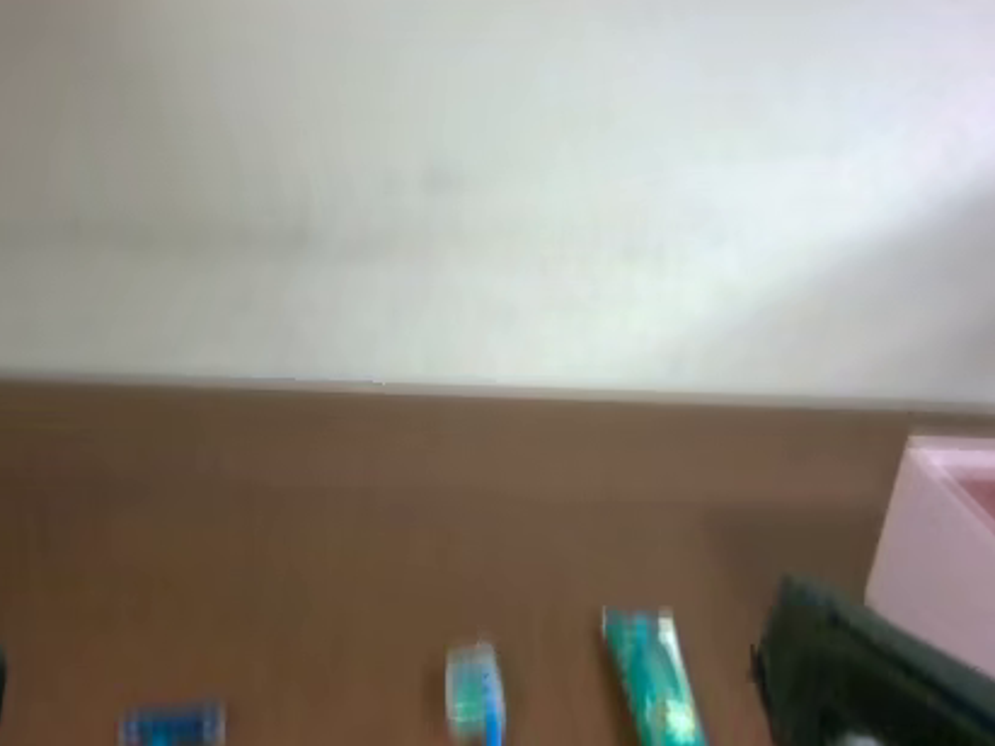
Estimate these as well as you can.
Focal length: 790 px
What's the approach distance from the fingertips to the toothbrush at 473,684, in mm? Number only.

175

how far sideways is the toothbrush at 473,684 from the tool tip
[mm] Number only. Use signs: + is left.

-38

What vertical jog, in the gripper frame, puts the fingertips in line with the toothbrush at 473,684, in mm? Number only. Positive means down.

215

